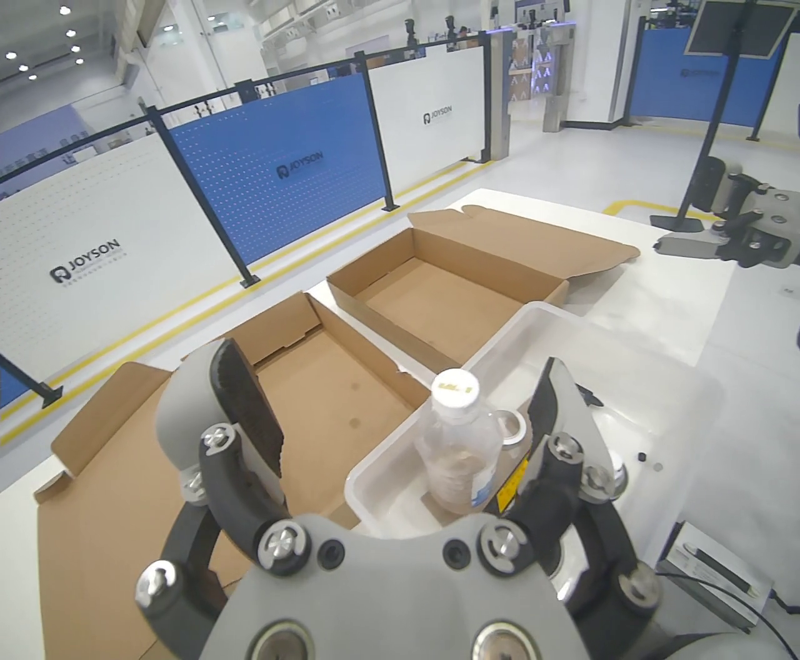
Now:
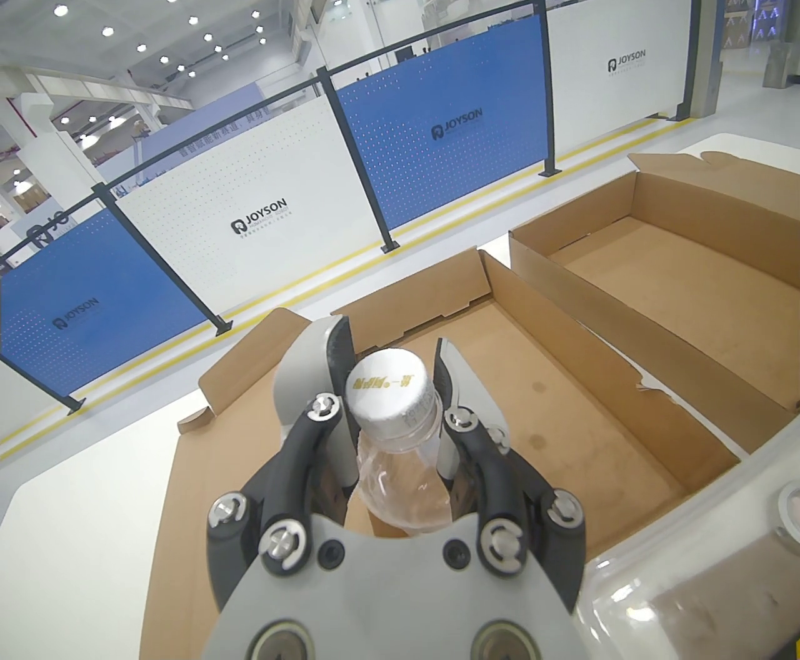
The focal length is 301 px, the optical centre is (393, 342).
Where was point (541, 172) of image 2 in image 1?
[383, 207]
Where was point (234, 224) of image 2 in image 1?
[53, 272]
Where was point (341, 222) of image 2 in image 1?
[192, 259]
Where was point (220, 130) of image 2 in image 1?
[33, 170]
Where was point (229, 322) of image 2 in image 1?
[57, 389]
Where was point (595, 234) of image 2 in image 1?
[393, 271]
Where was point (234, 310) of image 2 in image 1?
[61, 374]
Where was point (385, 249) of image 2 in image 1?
[245, 283]
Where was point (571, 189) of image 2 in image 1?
[407, 221]
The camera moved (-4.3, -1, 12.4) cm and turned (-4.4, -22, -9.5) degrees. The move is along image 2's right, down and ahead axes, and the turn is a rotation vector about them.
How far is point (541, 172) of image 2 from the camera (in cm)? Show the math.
Same point in image 1: (383, 207)
Lens distortion: small
Corrected for the turn = (383, 207) rotated by (4.4, 22, 9.5) degrees = (533, 176)
Disparity in x = 533 - 541 = -8 px, too small to triangulate
Estimated depth ~ 237.3 cm
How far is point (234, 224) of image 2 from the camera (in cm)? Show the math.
Same point in image 1: (53, 272)
Lens distortion: too large to triangulate
Estimated depth ~ 196.5 cm
